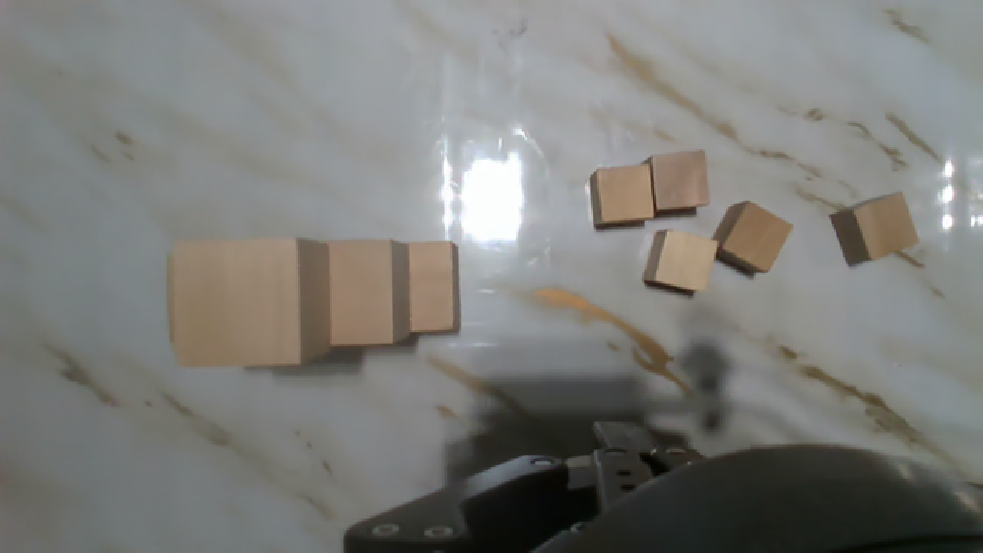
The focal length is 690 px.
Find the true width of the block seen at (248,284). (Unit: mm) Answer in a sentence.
A grasp on the block seen at (248,284) requires a jaw opening of about 64 mm.
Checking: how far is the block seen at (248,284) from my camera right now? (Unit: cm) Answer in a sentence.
Relative to the camera, the block seen at (248,284) sits at a depth of 26.9 cm.
